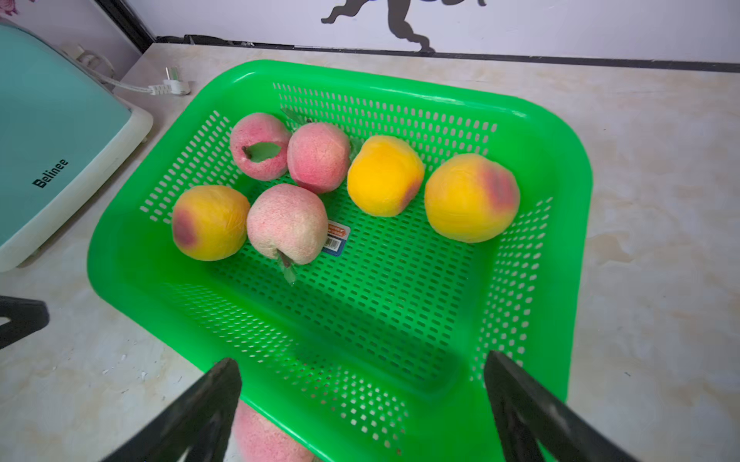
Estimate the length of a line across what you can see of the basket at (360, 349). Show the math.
True span ~ 37.9 cm
Edge pixels: (94, 231), (576, 299)
Span in the image = sqrt((576 - 94)**2 + (299 - 231)**2) = 487 px
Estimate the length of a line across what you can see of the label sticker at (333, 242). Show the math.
True span ~ 3.4 cm
Edge pixels: (330, 254), (340, 224)
Span in the image = sqrt((340 - 330)**2 + (254 - 224)**2) = 32 px
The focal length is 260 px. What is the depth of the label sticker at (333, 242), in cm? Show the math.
Distance from the camera = focal length * true span / span in the image = 260 * 3.4 / 32 = 27.6 cm
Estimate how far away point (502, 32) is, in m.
0.373
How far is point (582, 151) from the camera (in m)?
0.190
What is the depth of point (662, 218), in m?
0.248
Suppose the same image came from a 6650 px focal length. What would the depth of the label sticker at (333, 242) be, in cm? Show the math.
Distance from the camera = focal length * true span / span in the image = 6650 * 3.4 / 32 = 706.6 cm
